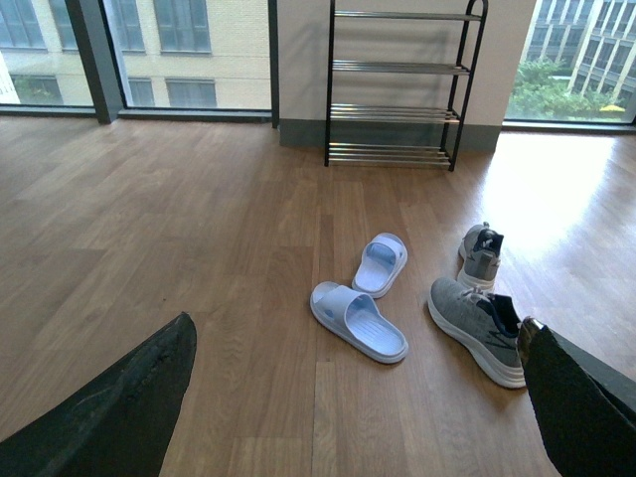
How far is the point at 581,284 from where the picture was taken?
915 mm

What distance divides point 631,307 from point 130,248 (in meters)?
1.18

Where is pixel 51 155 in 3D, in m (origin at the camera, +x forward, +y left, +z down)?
(1.588, 1.076, -0.358)

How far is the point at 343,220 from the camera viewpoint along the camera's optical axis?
114.7cm

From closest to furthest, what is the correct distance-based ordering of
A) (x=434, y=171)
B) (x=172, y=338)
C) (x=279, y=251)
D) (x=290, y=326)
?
(x=172, y=338) < (x=290, y=326) < (x=279, y=251) < (x=434, y=171)

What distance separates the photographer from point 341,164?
59.98 inches

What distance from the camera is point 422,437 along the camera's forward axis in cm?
60.7

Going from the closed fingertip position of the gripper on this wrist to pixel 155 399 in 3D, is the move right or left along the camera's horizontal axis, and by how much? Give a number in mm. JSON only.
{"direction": "left", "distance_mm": 42}

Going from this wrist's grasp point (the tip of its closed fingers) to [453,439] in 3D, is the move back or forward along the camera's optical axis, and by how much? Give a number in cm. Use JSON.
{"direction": "forward", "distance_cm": 50.1}

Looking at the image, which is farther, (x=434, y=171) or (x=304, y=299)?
(x=434, y=171)

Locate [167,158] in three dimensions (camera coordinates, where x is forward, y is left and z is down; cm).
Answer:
(155.6, 59.0, -33.7)

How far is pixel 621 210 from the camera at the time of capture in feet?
4.05

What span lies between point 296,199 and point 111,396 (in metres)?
1.21

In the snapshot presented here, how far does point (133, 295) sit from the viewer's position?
860mm

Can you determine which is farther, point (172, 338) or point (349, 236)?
point (349, 236)

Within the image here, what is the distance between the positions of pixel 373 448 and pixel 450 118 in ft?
4.43

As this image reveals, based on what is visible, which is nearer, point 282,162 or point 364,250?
point 364,250

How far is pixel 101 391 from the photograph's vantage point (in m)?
0.07

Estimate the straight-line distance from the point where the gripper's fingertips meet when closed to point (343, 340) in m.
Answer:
0.69

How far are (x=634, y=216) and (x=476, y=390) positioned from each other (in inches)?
36.75

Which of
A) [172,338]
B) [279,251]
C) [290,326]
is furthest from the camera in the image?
[279,251]

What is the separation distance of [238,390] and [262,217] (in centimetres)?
59.1

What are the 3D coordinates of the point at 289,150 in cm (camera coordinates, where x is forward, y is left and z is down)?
(164.7, 11.5, -38.8)

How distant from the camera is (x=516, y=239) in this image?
1075 mm

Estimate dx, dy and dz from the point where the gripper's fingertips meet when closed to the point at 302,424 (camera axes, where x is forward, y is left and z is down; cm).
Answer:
(51.7, 3.2, 26.1)

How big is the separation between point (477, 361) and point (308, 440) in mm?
339

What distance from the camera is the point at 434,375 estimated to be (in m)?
0.71
